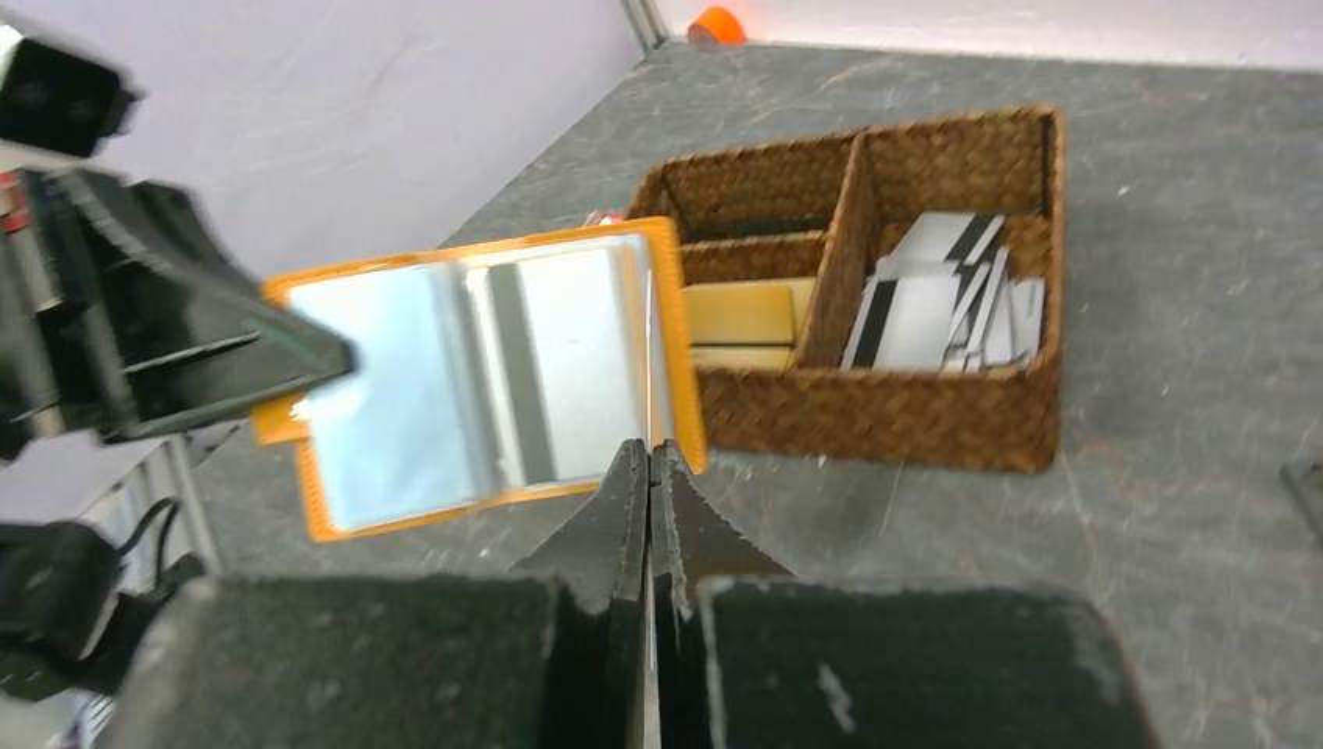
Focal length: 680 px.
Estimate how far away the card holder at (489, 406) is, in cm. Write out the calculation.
True size ≈ 16.7 cm
Opposite edges: (254, 415), (687, 348)
Apparent size = √((687 - 254)² + (415 - 348)²) = 438 px
Depth = focal length × true size / apparent size = 680 × 16.7 / 438 = 25.9 cm
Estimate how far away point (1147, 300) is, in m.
0.35
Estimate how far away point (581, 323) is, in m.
0.26
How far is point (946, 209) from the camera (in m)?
0.44
